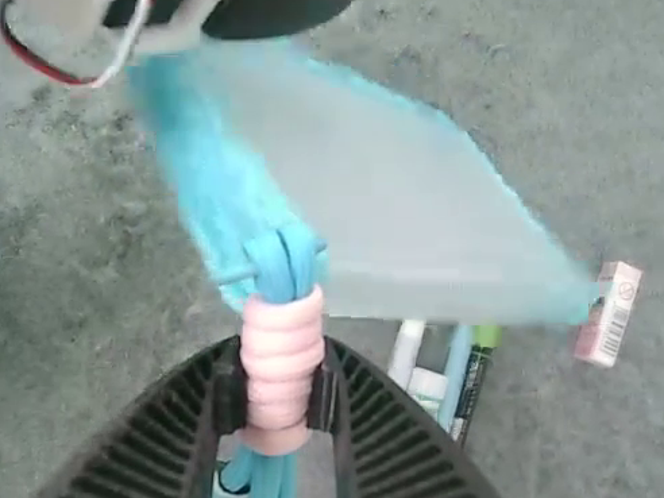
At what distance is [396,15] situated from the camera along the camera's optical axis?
1.229 feet

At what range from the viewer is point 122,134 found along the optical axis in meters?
0.31

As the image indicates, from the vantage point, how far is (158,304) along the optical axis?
30.3cm

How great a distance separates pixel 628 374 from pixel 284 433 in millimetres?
310

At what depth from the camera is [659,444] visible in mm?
369

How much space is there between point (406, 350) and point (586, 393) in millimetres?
118

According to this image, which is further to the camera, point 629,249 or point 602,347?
point 629,249

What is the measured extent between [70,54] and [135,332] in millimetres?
145

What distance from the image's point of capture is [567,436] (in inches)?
13.89

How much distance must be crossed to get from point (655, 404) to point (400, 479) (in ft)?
1.12

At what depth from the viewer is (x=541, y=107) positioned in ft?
1.29

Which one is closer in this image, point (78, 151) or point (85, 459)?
point (85, 459)

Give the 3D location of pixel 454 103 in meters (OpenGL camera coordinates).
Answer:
(0.075, 0.089, -0.376)

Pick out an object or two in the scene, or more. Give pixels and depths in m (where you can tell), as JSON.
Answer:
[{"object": "pouch", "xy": [396, 213]}, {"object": "eraser", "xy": [605, 313], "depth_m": 0.361}, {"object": "pink bead", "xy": [278, 359], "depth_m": 0.117}]

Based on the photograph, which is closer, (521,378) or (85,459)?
(85,459)

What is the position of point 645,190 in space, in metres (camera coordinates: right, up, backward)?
(0.207, 0.038, -0.408)

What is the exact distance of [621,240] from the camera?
15.51 inches

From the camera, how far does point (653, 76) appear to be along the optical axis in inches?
16.68
